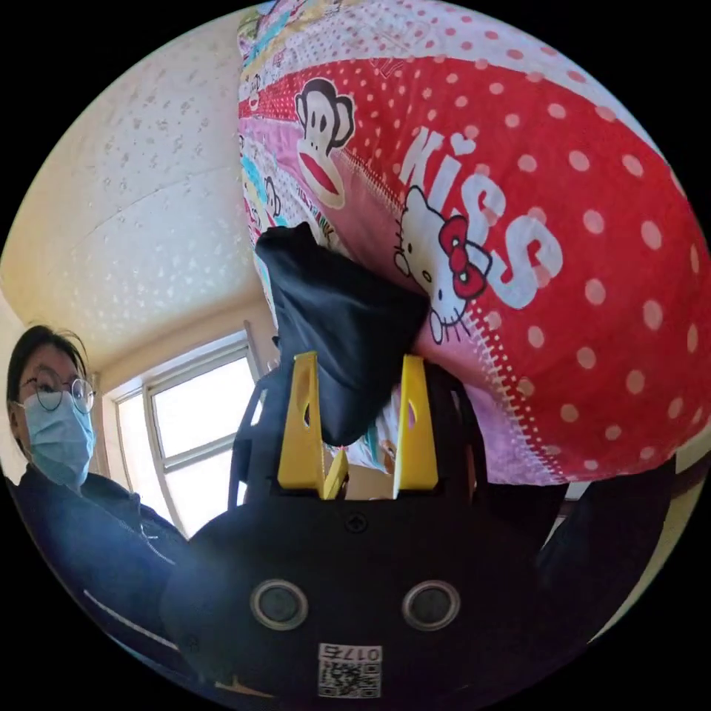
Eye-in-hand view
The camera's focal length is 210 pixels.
Prompt: What's the depth of the surface at (211,395) in this frame in meters?
Response: 1.56

Prompt: Tell me how far it is between the surface at (218,411) and the surface at (255,326). [meters]
Response: 0.80

Prompt: How far into the scene is the surface at (432,465), counting from the camera in meters?
Response: 0.06

Prompt: What's the straight distance from the surface at (446,481) over to the surface at (211,395) in meters?
Response: 2.00

Prompt: Measure how much further back the surface at (218,411) is relative to the surface at (457,443). [meters]
Response: 1.46

